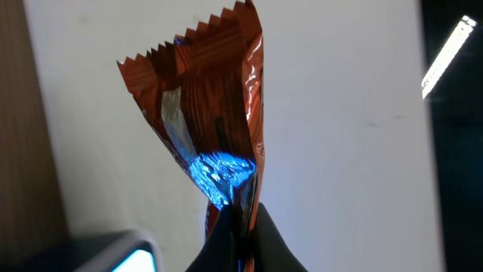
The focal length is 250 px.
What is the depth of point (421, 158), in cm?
23.4
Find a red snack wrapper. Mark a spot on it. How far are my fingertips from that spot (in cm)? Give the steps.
Where the fingertips would meet: at (238, 225), depth: about 9.5 cm
Red snack wrapper: at (193, 82), depth: about 7.3 cm
Forward = object depth - fingertip depth = 7.3 - 9.5 = -2.2 cm
Right of the fingertips: about -1.3 cm
Down from the fingertips: about -5.0 cm
Straight-line distance = sqrt(forward^2 + right^2 + down^2) = sqrt((-2.2)^2 + (-1.3)^2 + (-5.0)^2) = 5.6 cm
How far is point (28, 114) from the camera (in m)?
0.191
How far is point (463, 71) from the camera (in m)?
0.240
